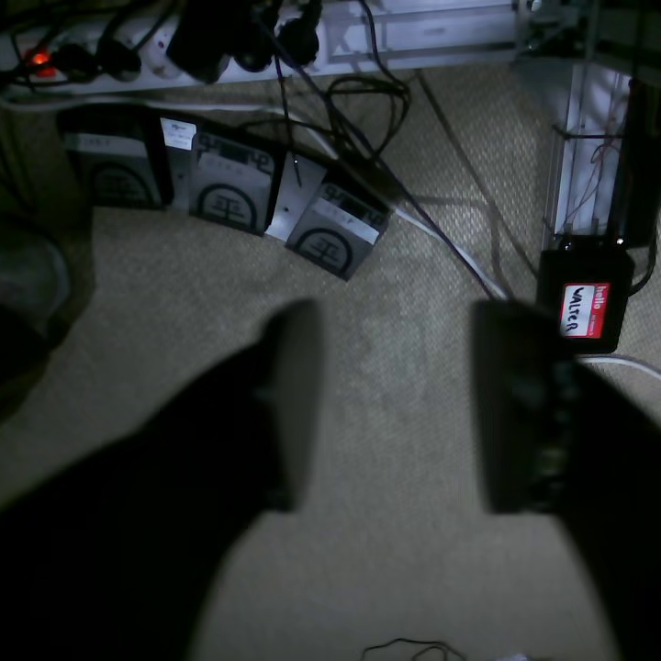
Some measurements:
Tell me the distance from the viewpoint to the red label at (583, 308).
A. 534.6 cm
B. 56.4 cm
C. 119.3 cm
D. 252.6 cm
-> B
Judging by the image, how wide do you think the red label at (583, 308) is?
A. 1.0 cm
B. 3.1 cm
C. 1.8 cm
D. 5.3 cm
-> D
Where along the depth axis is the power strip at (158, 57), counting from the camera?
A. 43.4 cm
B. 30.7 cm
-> A
